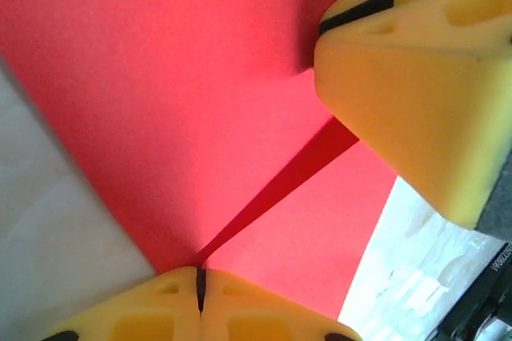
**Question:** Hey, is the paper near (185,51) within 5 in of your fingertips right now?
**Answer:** Yes

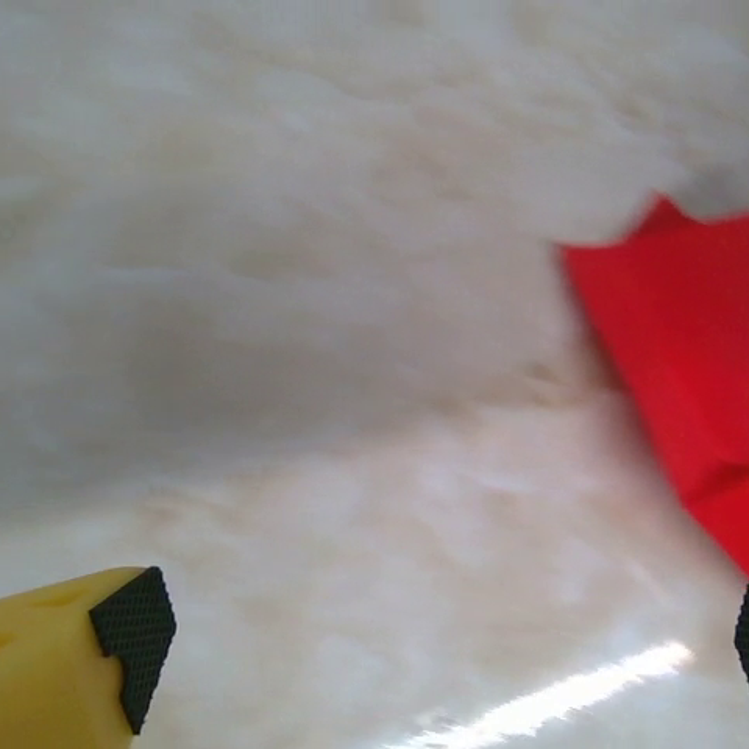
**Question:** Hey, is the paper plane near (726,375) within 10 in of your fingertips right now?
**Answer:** Yes

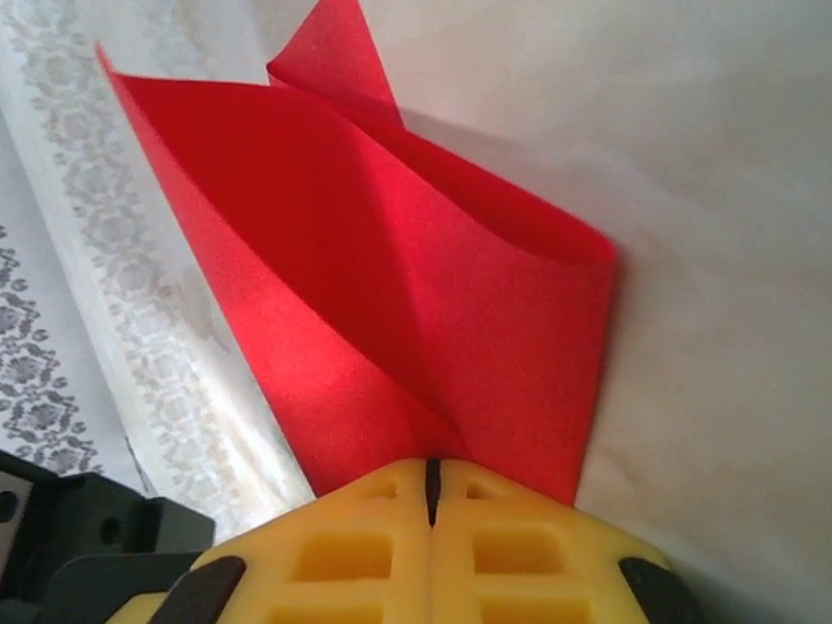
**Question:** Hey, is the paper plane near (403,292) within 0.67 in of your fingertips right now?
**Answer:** No

